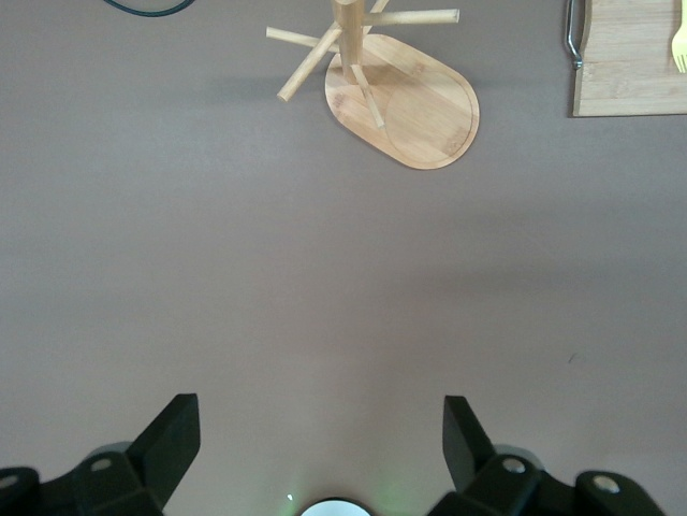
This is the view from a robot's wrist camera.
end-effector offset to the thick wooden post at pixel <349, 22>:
1.2 cm to the right, 23.4 cm up, 17.8 cm forward
